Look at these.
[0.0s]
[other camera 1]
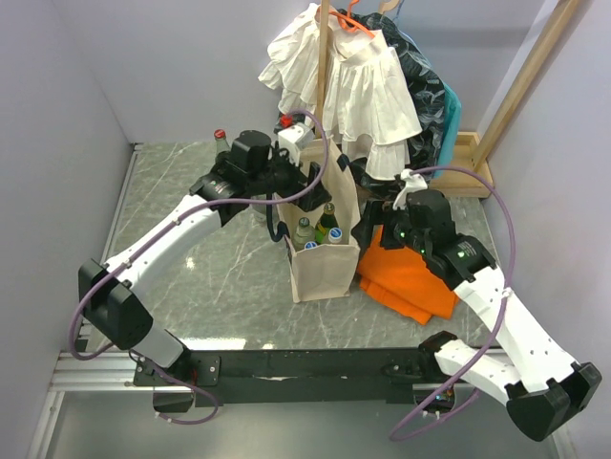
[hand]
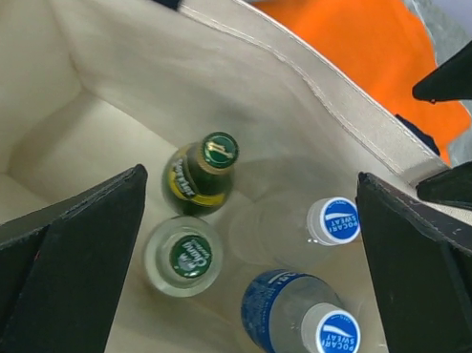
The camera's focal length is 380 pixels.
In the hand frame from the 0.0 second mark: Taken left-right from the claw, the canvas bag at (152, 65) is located 3.4 in left.
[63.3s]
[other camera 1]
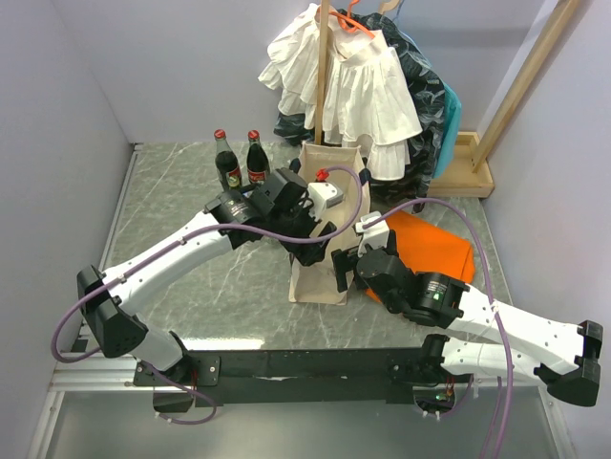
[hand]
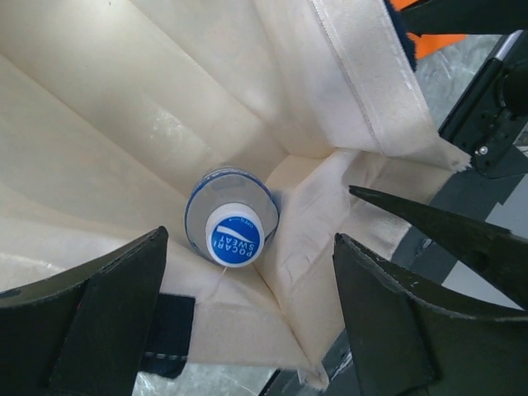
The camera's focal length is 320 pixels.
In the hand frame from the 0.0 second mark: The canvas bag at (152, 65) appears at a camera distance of 11.7 in.
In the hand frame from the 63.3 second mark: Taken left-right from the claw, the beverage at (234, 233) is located 0.3 in left.
